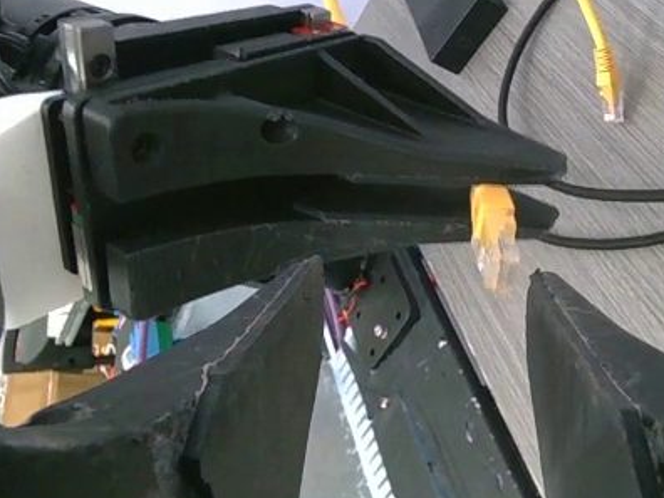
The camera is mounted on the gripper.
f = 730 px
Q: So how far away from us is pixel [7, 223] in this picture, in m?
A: 0.183 meters
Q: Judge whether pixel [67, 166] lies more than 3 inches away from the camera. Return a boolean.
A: true
